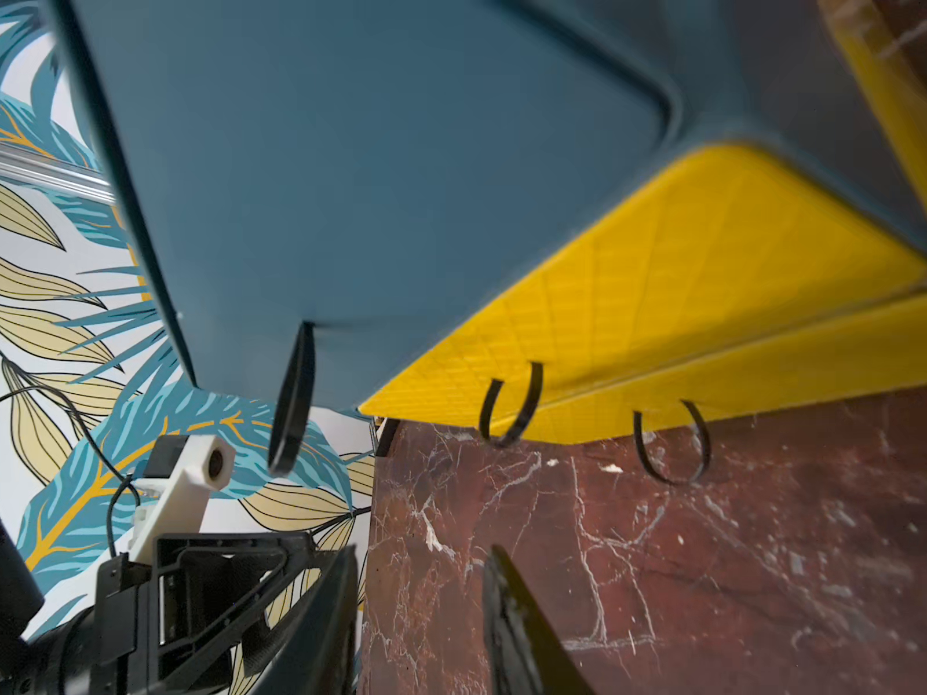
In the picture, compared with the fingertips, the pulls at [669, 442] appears higher.
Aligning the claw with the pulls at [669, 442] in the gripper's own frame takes 5 inches right and 2 inches down.
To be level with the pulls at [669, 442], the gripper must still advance 4 inches.
